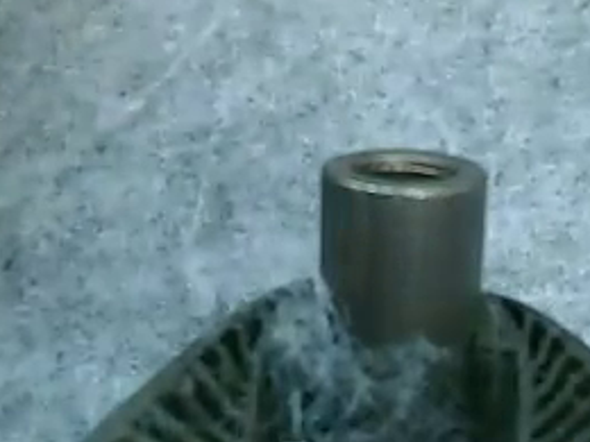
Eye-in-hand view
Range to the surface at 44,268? ~7.9 in
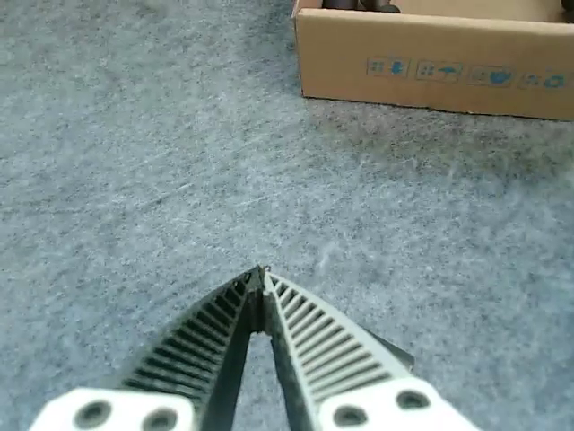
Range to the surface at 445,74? ~7.1 in
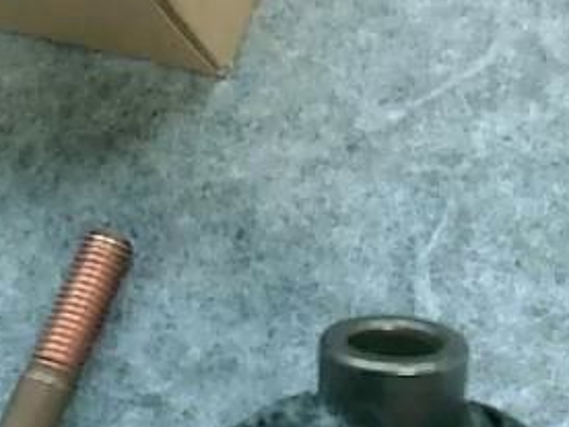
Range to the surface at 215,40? ~7.3 in
